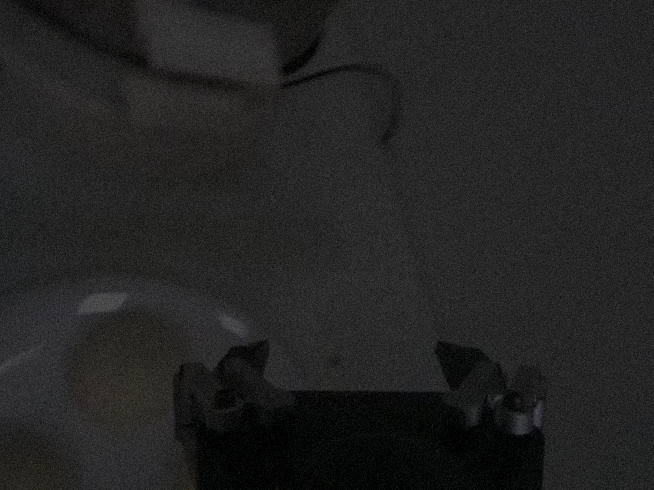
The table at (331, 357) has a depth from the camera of 42 centimetres.
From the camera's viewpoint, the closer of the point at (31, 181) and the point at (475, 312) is the point at (31, 181).
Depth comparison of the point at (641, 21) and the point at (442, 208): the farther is the point at (442, 208).
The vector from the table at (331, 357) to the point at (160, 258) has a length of 18 centimetres.
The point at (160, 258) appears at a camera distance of 38 centimetres.
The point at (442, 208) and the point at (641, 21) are 27 centimetres apart.
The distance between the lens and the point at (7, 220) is 34 centimetres.
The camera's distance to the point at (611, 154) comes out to 37 centimetres.
